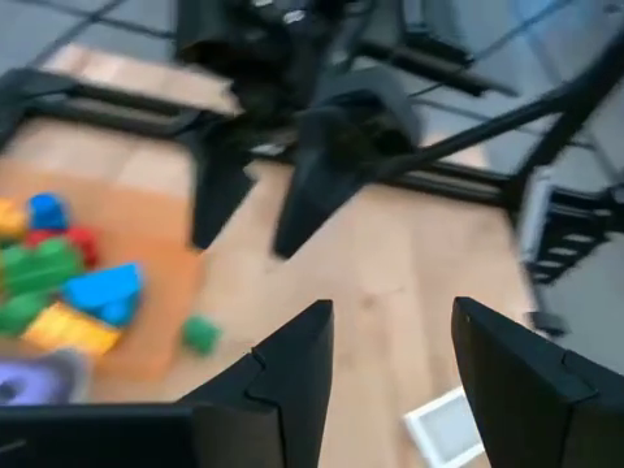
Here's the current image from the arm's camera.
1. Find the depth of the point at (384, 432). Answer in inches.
16.8 inches.
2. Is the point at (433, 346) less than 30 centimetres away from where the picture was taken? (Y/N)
N.
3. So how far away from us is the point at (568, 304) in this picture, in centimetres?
176.2 centimetres.
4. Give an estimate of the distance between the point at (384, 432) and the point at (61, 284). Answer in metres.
0.350 metres.
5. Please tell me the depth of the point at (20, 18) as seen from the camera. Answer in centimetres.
204.1 centimetres.
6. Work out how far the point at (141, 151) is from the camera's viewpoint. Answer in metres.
0.594 metres.
